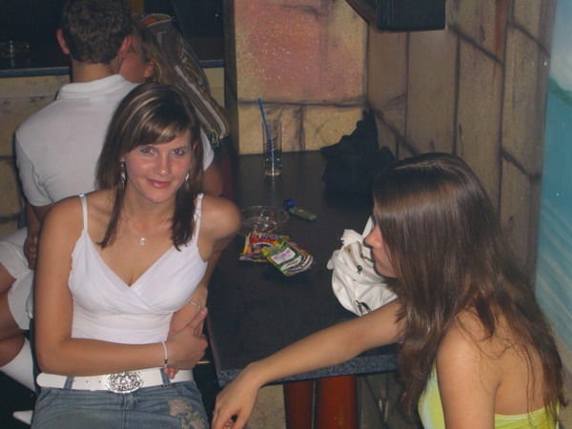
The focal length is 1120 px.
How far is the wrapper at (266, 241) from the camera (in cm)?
262.8
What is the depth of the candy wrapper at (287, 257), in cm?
256.9
